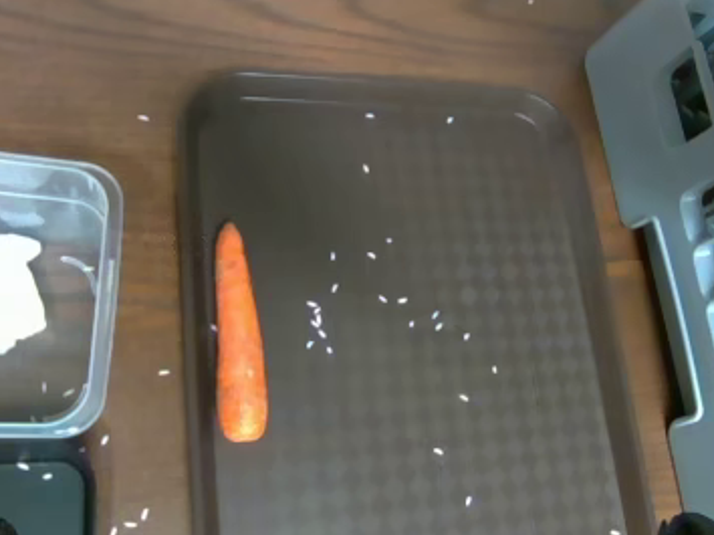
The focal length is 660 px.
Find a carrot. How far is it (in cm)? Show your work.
Pixel: (241, 366)
Edges: (239, 232), (243, 440)
Size in the image = sqrt((243 - 239)**2 + (440 - 232)**2) = 208 px
Physical size ~ 13.0 cm
Depth = focal length * physical size / size in the image = 660 * 13.0 / 208 = 41.2 cm
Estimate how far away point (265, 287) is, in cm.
42.0
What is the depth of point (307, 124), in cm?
45.8
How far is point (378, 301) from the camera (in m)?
0.437
